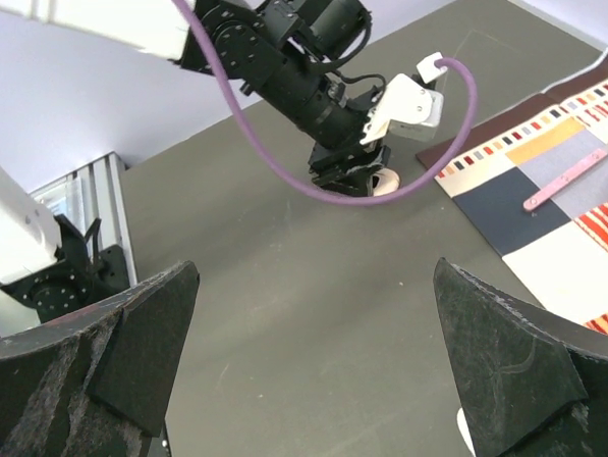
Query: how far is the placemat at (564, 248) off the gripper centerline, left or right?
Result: Just about 25.0 cm to the right.
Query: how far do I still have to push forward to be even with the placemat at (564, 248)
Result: Around 15.5 cm forward.
